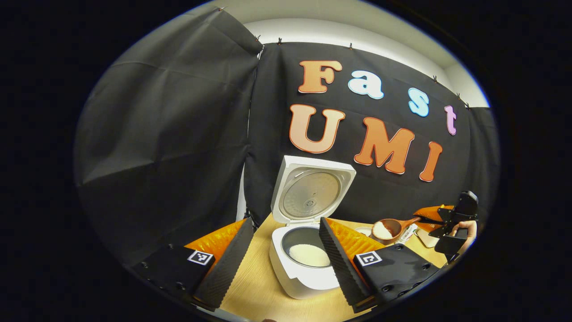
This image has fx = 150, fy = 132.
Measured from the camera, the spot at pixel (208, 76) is 18 in away.
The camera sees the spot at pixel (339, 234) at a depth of 4 in.
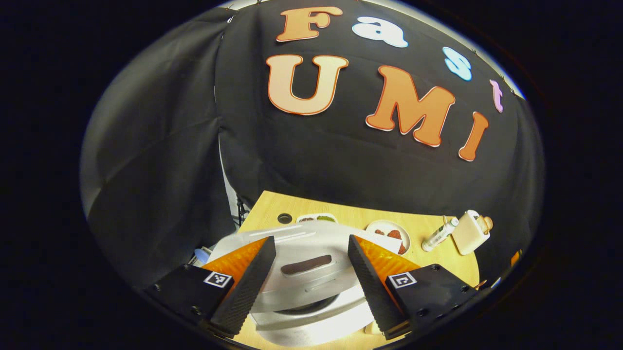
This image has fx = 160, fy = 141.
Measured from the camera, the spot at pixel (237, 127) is 27 in away.
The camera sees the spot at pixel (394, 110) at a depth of 18 in.
